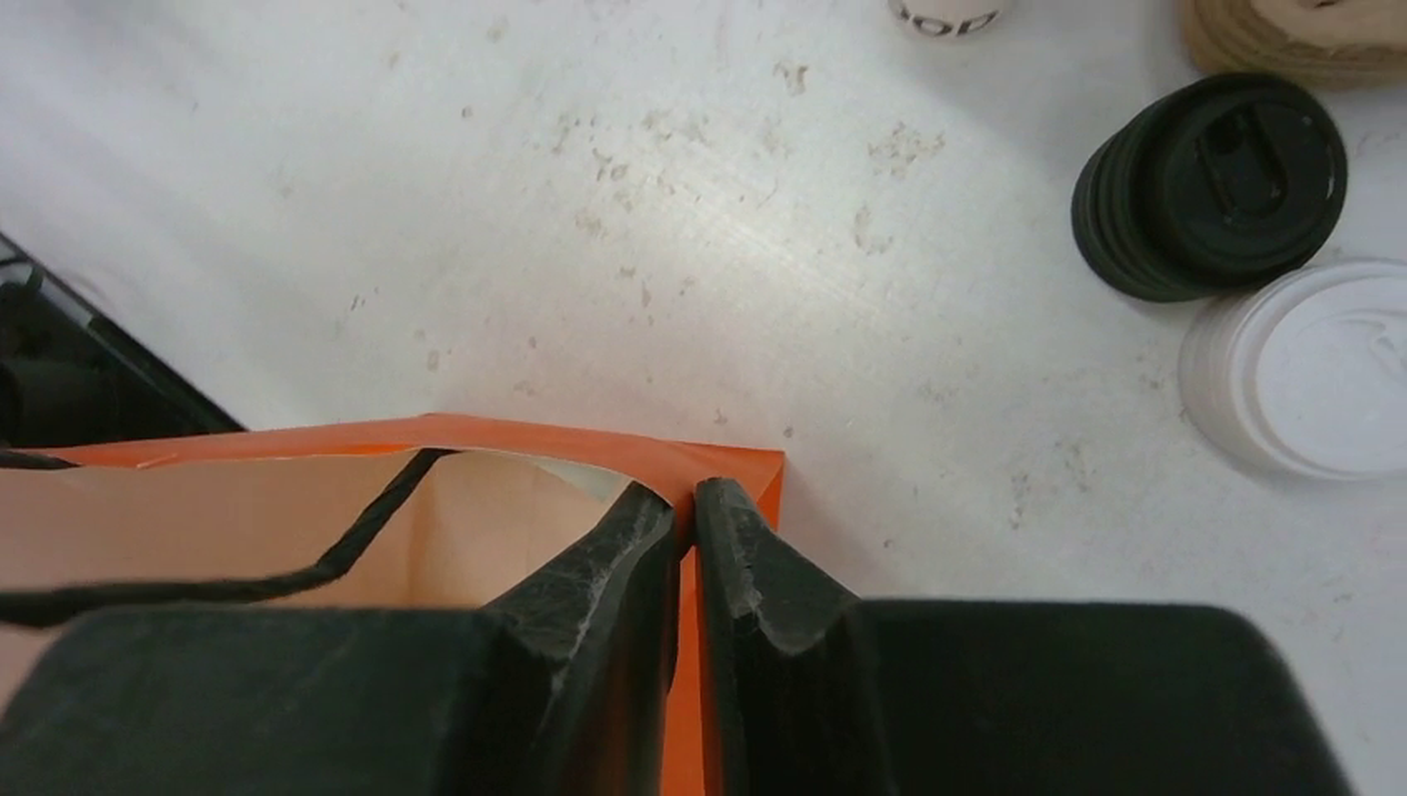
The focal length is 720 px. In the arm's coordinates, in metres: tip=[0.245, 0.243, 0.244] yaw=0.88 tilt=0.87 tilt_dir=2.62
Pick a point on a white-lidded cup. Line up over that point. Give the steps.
White-lidded cup: at (1291, 368)
Going straight down, the gripper lands at: (783, 423)
Gap right in the picture ≈ 0.209 m
Gap up in the picture ≈ 0.026 m
Picture right, in the arm's axes = (cos(yaw), sin(yaw)) = (cos(0.88), sin(0.88)) = (0.637, 0.771)
Picture up, in the arm's axes = (-sin(yaw), cos(yaw)) = (-0.771, 0.637)
Move = gap right × picture right + gap up × picture up = 0.209 × (0.637, 0.771) + 0.026 × (-0.771, 0.637) = (0.113, 0.178) m
Goal = tip + move = (0.245, 0.243) + (0.113, 0.178) = (0.358, 0.421) m
Distance to move = √(0.113² + 0.178²) = 0.211 m
Lined up to begin with (within 0.02 m)? 0.211 ≥ 0.02, so no
